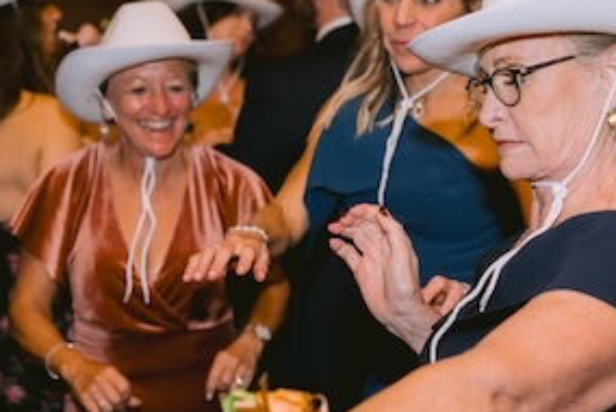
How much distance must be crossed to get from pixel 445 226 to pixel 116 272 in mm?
850

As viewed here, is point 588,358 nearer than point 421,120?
Yes

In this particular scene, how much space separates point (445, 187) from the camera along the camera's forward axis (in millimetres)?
3044

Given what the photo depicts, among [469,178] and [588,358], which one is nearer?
[588,358]

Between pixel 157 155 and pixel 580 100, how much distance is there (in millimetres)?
1532

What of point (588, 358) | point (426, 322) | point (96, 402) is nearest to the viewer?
point (588, 358)

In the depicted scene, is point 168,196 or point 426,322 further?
point 168,196

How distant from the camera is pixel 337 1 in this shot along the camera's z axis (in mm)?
4406

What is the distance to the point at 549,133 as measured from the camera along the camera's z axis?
6.21 feet

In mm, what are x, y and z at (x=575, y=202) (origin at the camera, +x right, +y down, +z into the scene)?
(408, -5, 1898)

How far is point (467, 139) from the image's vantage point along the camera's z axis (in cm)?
307

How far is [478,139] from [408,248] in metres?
0.97

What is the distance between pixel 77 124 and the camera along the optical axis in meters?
4.13

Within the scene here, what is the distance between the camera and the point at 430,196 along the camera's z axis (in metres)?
3.05

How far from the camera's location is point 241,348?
126 inches

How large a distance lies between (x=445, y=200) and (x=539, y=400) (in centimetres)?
160

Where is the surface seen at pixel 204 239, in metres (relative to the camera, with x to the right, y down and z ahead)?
(-0.27, 0.09, 3.24)

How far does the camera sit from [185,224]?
3242mm

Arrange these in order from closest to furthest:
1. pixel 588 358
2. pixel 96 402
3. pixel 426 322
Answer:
pixel 588 358 → pixel 426 322 → pixel 96 402

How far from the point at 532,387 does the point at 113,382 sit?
172cm

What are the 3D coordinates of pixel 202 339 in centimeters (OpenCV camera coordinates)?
(-27, 35, 328)

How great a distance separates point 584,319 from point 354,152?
5.30 ft

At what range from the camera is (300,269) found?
389 cm
